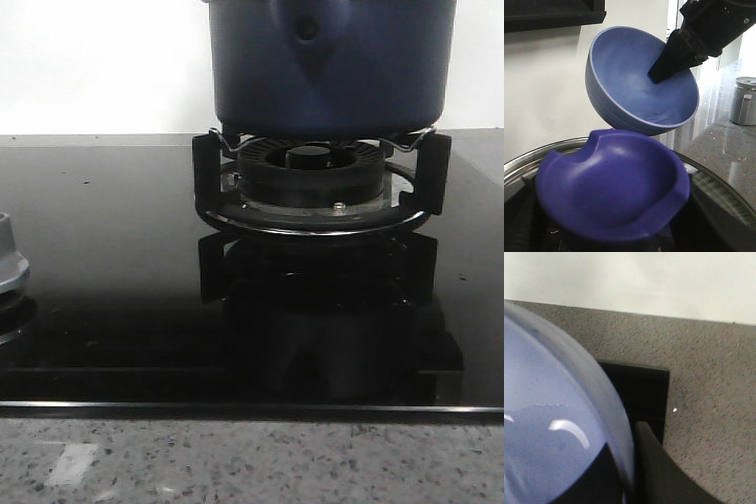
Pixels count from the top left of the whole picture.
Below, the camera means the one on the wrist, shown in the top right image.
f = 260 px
Q: how wide would u say the deep-blue knob at (612, 191) is
A: It measures about 1.9 inches.
Q: Please report the distance between the lens and the counter at (738, 157).
A: 24.0 inches from the camera.
Q: What's the depth to the deep-blue knob at (612, 191)?
A: The camera is 3.5 inches from the deep-blue knob at (612, 191).
